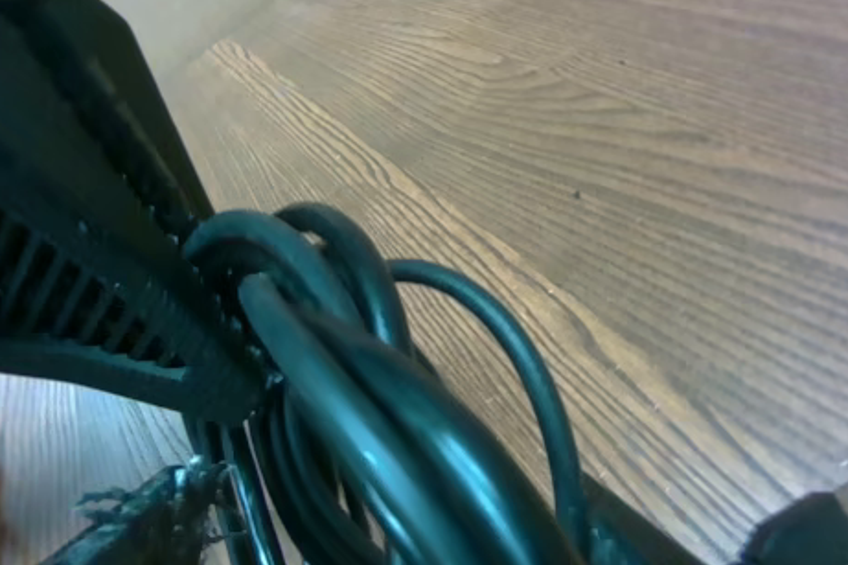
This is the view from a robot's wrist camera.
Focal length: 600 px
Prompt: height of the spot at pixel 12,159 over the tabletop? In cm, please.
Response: Approximately 21.7 centimeters

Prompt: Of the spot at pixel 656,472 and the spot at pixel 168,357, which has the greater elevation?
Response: The spot at pixel 168,357

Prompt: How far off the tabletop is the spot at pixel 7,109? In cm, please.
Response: Approximately 22.2 centimeters

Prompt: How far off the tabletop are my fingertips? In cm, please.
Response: Approximately 15.6 centimeters

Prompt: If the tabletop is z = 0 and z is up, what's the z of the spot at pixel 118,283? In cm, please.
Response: Approximately 19.3 centimeters

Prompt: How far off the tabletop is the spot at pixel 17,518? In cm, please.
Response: Approximately 0.0 centimeters

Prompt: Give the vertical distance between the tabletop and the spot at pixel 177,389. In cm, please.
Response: Approximately 17.0 centimeters

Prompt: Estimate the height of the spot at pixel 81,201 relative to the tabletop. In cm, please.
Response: Approximately 20.7 centimeters

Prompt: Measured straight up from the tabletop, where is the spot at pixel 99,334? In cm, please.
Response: Approximately 18.4 centimeters

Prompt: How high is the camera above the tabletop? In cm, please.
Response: Approximately 24.0 centimeters

